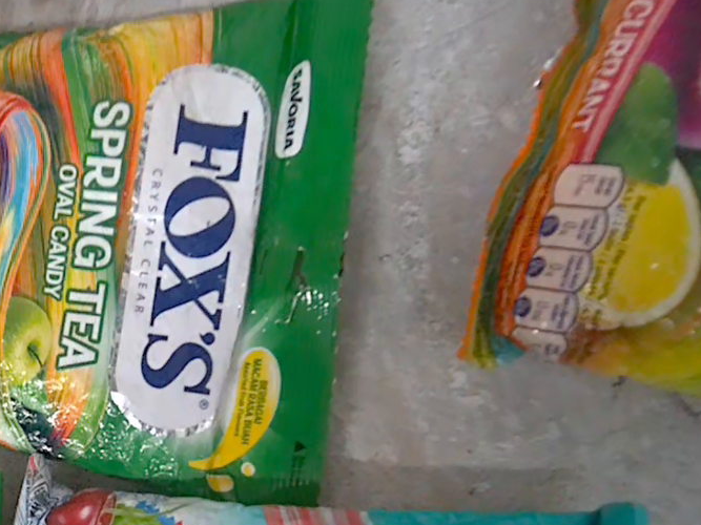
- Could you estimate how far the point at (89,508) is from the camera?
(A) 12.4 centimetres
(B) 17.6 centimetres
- B
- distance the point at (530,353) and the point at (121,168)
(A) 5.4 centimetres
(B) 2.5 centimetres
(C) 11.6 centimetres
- C
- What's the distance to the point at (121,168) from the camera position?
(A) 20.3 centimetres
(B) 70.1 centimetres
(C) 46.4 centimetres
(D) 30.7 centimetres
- A
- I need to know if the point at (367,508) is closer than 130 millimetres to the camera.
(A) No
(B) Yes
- A
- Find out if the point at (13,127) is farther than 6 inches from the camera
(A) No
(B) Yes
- B
